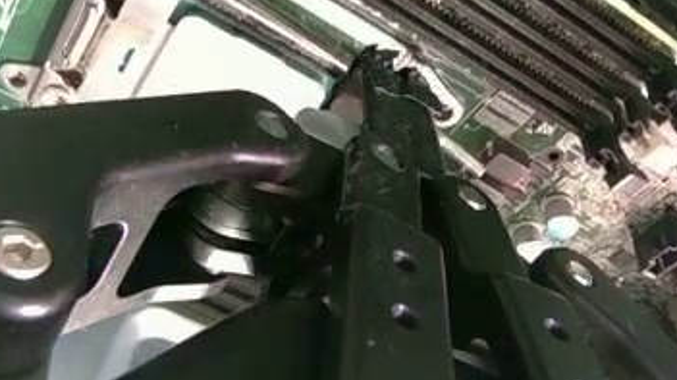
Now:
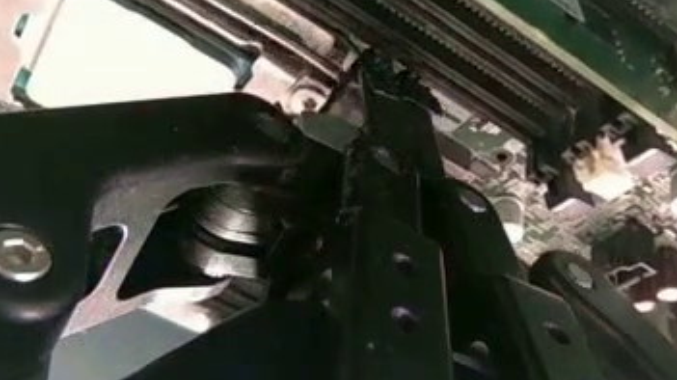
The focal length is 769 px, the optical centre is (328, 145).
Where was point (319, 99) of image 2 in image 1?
hidden
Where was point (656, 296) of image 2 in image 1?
out of view
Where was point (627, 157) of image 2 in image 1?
out of view
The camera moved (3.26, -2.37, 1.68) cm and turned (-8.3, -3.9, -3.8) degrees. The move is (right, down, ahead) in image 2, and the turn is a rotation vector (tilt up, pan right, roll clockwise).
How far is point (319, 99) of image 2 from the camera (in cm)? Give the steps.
Same point in image 1: hidden, so can't triangulate
Depth ≈ 16.4 cm
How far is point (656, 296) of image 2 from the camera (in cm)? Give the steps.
Same point in image 1: out of view, so can't triangulate
Depth ≈ 18.1 cm
